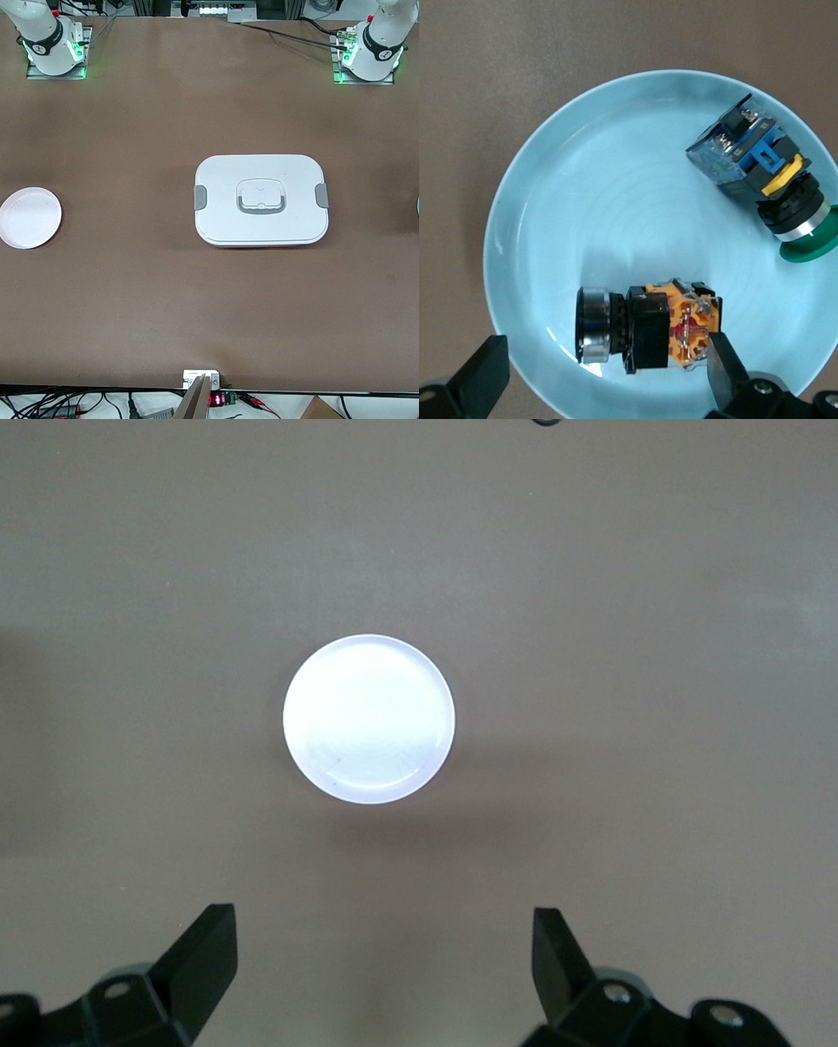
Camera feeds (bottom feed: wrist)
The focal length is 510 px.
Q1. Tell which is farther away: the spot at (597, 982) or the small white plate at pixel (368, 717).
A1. the small white plate at pixel (368, 717)

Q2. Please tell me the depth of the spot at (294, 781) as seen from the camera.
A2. 57.3 cm

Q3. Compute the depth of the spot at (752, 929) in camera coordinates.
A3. 62.5 cm

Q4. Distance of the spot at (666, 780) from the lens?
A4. 59.4 cm

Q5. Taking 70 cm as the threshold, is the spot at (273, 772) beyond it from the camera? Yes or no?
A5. no

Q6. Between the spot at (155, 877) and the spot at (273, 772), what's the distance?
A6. 18.6 cm

